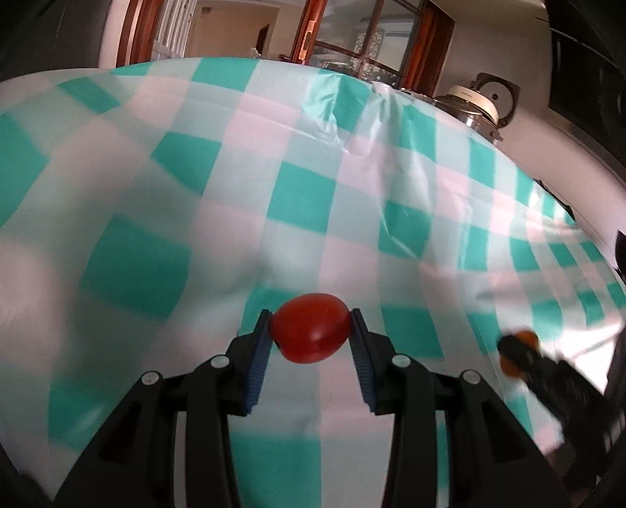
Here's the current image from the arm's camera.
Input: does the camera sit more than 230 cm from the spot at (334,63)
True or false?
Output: false
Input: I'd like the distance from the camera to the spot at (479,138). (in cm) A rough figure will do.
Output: about 22 cm
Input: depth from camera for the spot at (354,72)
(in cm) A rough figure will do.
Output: about 102 cm
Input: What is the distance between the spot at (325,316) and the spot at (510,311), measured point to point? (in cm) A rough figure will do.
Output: about 27 cm
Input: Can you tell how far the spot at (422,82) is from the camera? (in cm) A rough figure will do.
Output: about 102 cm
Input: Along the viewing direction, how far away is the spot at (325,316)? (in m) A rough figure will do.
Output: about 0.10 m
